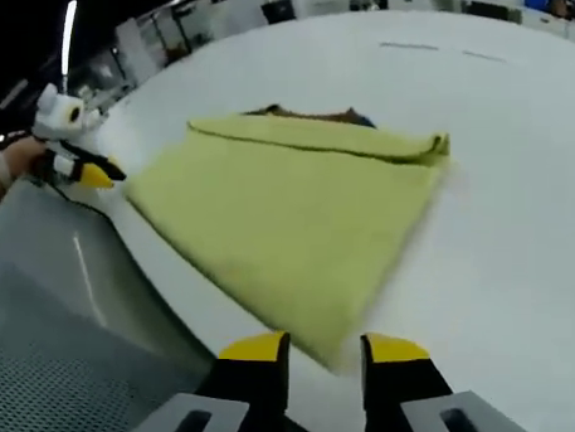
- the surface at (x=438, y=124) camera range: 22.1 cm.
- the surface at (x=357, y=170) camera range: 20.4 cm.
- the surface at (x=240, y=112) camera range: 37.8 cm.
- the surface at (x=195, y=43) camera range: 484.3 cm.
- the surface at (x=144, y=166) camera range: 38.4 cm.
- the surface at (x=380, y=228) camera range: 16.1 cm.
